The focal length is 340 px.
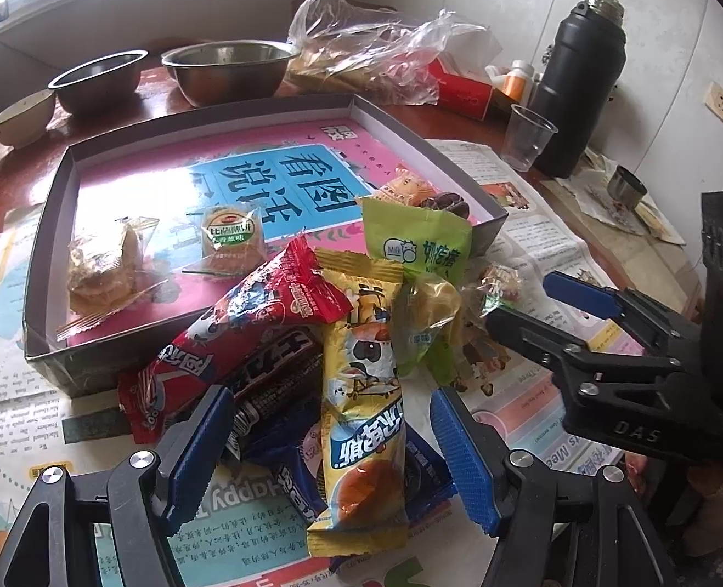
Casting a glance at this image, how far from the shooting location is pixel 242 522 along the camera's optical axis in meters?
0.112

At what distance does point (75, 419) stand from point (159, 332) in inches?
2.86

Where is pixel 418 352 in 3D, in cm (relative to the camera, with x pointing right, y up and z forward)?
(2.8, -2.9, 16.3)

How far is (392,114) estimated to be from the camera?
411 millimetres

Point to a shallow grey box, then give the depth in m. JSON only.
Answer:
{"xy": [52, 234], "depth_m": 0.149}

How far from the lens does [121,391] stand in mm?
124

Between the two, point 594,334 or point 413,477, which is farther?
point 594,334

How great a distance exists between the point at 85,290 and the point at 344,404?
13.6 cm

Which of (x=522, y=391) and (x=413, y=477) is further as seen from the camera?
(x=522, y=391)

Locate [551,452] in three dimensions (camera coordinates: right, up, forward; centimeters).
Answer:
(11.3, -9.1, 16.0)

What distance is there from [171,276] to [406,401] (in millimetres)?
145

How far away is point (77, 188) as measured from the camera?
197mm

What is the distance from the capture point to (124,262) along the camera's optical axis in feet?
0.452

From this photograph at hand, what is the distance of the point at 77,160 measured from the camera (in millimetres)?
204

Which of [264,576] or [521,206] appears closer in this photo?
[264,576]

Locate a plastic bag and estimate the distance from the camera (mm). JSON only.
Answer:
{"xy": [370, 58], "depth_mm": 329}

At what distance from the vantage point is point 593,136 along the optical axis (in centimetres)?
63.7

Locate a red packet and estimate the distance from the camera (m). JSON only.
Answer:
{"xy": [244, 327], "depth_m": 0.115}

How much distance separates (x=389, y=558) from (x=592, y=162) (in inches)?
27.95

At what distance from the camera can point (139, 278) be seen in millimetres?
148

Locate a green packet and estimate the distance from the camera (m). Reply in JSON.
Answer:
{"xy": [417, 248], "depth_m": 0.168}

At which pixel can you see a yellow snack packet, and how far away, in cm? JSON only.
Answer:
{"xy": [365, 420], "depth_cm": 10.5}

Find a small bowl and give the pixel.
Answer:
(22, 116)
